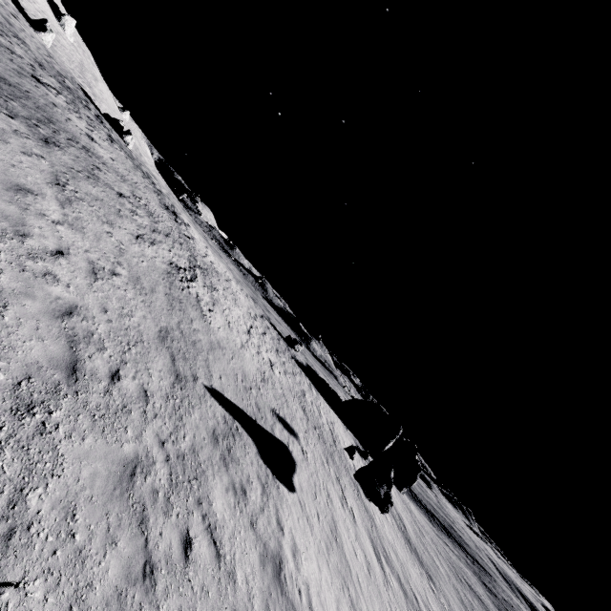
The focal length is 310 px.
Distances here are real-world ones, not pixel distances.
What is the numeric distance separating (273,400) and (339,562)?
8.43 m

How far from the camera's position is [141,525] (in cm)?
581

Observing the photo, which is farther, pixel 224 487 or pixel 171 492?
pixel 224 487

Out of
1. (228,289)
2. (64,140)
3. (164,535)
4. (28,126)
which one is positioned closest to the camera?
(164,535)

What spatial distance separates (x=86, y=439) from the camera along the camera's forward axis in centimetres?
586

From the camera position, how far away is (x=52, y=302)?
23.5 feet

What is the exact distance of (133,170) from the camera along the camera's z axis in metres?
21.9

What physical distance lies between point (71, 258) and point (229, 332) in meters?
10.5

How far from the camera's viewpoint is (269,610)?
7648mm

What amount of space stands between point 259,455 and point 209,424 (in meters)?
3.13

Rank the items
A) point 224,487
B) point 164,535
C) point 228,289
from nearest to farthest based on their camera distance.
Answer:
1. point 164,535
2. point 224,487
3. point 228,289

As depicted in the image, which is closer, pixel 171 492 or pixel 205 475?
pixel 171 492

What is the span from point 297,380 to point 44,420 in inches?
963

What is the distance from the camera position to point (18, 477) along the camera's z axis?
4492mm

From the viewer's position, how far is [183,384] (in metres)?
10.6

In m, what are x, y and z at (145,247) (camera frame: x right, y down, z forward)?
(-7.63, -2.75, 14.57)

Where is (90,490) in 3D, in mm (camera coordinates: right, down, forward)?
(-3757, 3224, 5332)

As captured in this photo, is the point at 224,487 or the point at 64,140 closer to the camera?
the point at 224,487

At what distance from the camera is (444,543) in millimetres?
66500

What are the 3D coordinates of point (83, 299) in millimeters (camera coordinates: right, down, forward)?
(-6028, -169, 8297)

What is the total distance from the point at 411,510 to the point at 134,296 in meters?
59.3

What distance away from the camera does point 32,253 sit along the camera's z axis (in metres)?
7.56

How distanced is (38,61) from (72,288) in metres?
20.9
